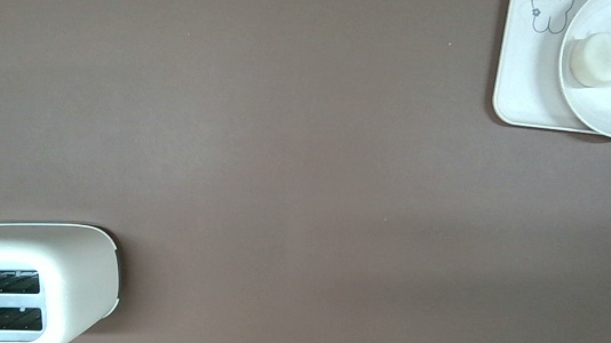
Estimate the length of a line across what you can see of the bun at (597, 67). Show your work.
Actual size: about 6.5 cm
Edge pixels: (587, 36), (604, 85)
Size in the image = sqrt((604 - 587)^2 + (85 - 36)^2) = 52 px
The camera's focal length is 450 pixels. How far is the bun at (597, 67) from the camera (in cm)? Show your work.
Distance from the camera = focal length * actual size / size in the image = 450 * 6.5 / 52 = 56.2 cm
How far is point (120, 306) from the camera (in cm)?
63.1
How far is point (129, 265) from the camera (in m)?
0.624
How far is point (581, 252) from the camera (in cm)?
60.5
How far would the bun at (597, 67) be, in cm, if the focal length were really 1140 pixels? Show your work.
Distance from the camera = focal length * actual size / size in the image = 1140 * 6.5 / 52 = 142.5 cm
